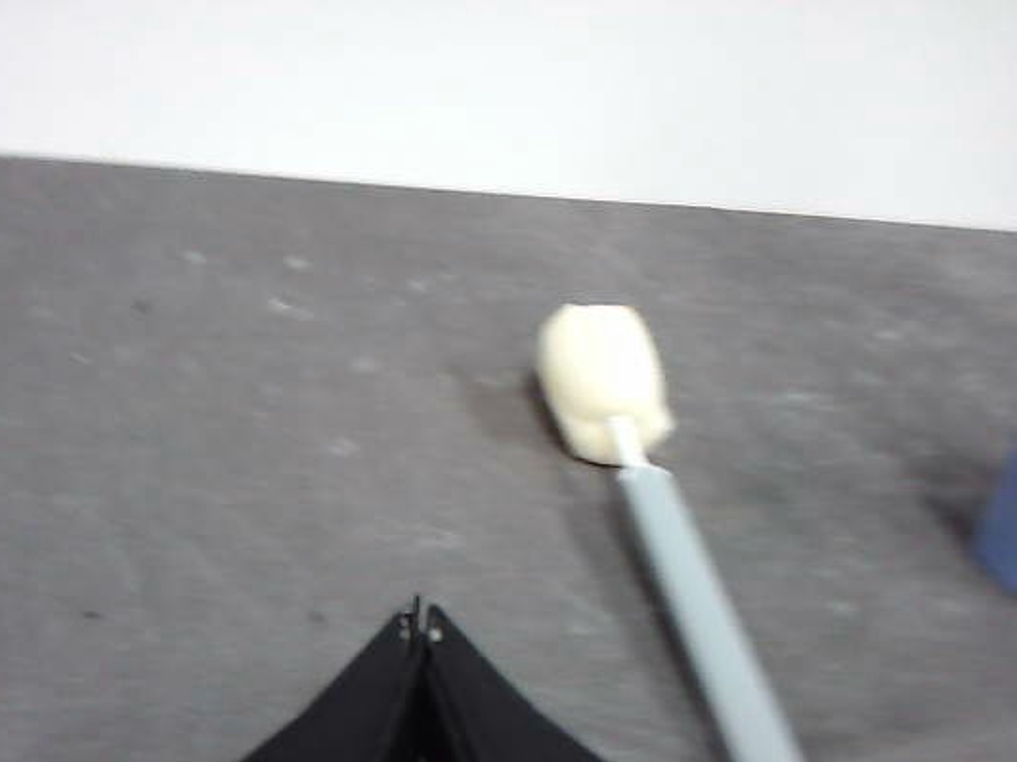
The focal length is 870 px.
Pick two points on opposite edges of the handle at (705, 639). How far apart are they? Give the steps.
Physical size ~ 2.2 cm
Opposite edges: (684, 649), (740, 624)
Apparent size = sqrt((740 - 684)**2 + (649 - 624)**2) = 61 px
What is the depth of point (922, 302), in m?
0.68
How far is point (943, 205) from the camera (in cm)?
87.2
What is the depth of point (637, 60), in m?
0.72
